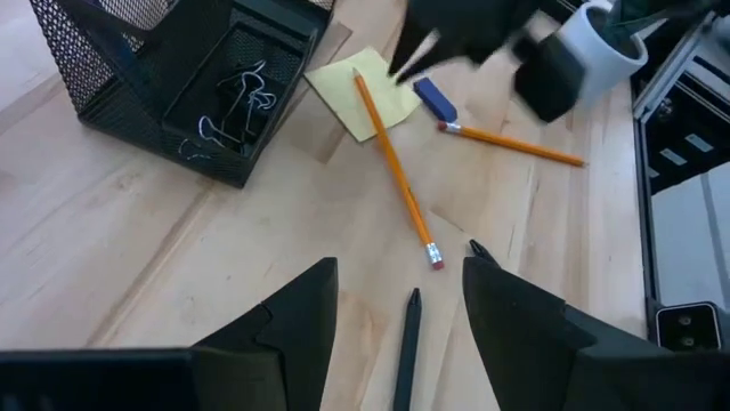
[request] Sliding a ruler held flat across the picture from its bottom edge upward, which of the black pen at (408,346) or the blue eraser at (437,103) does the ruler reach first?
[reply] The black pen.
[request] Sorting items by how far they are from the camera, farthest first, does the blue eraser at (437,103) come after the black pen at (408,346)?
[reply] No.
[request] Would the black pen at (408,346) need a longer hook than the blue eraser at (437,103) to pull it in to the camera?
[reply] No.
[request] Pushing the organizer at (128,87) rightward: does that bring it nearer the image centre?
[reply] Yes.
